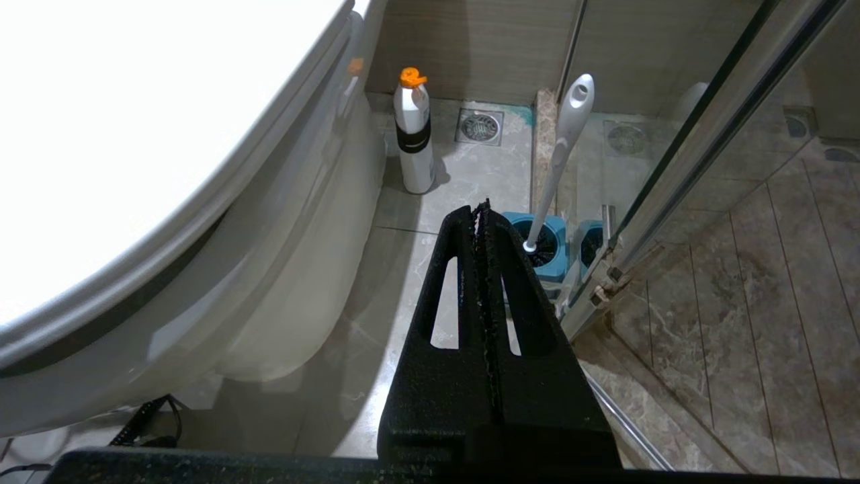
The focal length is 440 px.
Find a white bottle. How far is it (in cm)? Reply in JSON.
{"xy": [410, 95], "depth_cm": 65.6}
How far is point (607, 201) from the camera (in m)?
0.44
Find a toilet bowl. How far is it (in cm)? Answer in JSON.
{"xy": [195, 288], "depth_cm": 33.1}
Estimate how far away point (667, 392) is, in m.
0.64
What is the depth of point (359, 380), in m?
0.70
